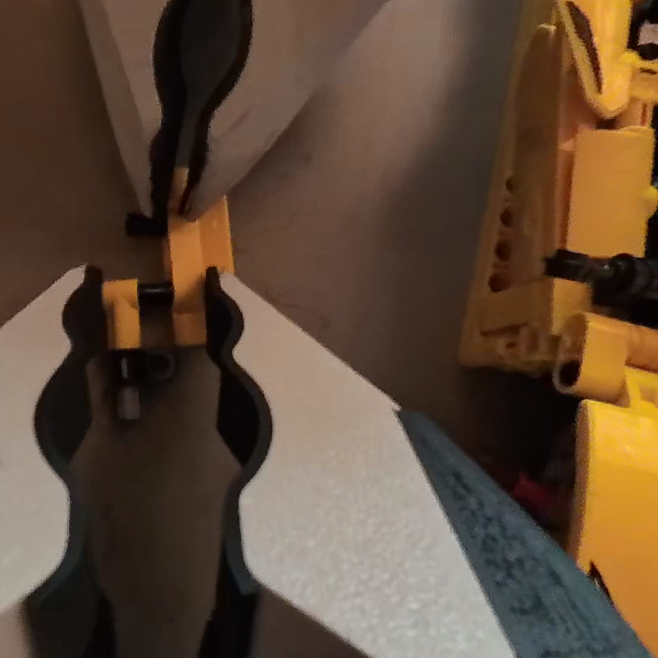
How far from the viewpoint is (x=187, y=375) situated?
151 mm

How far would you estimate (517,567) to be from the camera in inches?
3.10

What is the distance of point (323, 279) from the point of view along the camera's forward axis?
0.165 m

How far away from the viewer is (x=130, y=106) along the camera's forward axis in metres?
0.123

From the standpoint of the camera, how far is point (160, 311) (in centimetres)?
14.9

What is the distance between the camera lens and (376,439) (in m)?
0.093

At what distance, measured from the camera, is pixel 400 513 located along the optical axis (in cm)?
8.2
